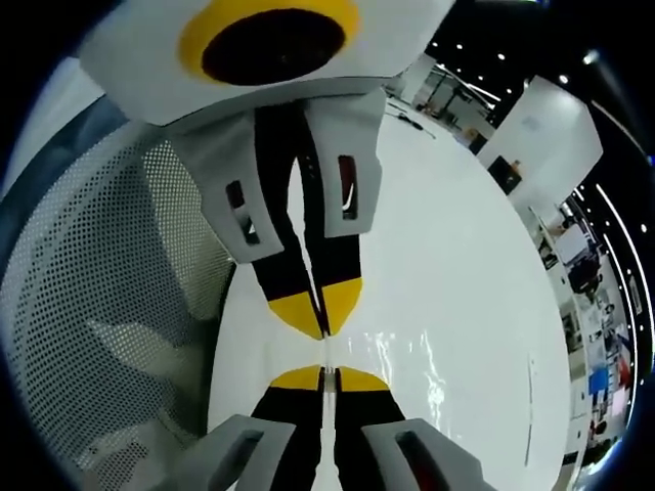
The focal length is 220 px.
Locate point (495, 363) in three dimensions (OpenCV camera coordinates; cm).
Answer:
(28.9, 17.7, 25.7)

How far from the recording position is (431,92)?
11.025 feet

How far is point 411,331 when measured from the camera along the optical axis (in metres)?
0.24

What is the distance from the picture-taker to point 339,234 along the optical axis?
8.9 cm

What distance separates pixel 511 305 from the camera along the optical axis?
359mm

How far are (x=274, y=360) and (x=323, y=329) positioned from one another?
0.09 metres

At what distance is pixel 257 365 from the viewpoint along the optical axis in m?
0.17

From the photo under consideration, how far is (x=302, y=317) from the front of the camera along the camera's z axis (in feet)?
0.37

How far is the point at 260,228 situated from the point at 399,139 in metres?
0.71

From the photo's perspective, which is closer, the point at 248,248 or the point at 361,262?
the point at 248,248

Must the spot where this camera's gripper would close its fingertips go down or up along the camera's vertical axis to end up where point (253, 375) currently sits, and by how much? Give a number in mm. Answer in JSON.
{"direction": "down", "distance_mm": 46}

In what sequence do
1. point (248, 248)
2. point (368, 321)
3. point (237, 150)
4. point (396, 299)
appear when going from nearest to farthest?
point (237, 150)
point (248, 248)
point (368, 321)
point (396, 299)

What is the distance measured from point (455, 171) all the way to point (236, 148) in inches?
33.67

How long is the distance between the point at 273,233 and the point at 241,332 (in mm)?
137

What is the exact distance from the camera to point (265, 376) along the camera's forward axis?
16.6cm

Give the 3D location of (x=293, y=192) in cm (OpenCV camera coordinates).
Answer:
(-5.0, -9.8, 29.5)

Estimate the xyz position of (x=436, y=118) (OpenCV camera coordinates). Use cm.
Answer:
(259.8, -344.8, 386.3)

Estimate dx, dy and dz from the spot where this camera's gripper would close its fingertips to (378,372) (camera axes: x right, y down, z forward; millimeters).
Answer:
(41, 61, 73)

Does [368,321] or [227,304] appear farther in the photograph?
[368,321]

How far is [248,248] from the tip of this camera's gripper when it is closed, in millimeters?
87

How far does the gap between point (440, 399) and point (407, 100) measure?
209.05 inches

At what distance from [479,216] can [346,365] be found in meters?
0.59

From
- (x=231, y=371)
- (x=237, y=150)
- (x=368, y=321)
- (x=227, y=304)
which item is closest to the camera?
(x=237, y=150)

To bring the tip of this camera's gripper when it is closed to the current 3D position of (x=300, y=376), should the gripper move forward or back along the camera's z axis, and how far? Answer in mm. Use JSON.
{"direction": "back", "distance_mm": 38}

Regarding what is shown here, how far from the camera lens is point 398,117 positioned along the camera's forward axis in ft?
2.59

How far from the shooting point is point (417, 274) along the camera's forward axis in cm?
29.3

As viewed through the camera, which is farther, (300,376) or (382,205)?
(382,205)
